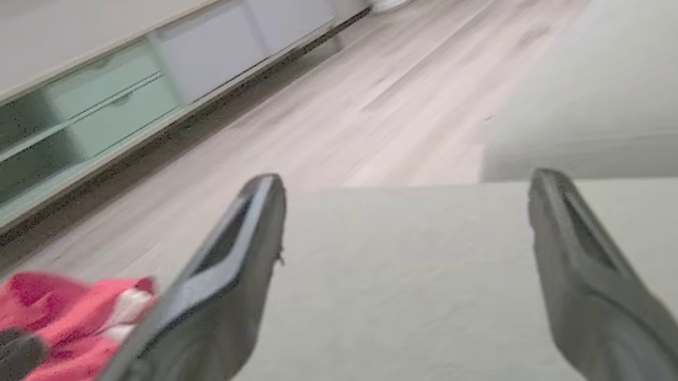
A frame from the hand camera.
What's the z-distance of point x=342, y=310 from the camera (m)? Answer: Roughly 0.399 m from the viewpoint.
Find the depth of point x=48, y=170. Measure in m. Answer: Roughly 2.266 m from the viewpoint.
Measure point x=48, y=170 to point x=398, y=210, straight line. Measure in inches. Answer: Approximately 81.4 in.
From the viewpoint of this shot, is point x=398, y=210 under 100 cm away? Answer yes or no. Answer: Yes
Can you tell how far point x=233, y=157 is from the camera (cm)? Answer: About 218.8 cm from the camera.
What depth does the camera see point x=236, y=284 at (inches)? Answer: 3.4 in or so.
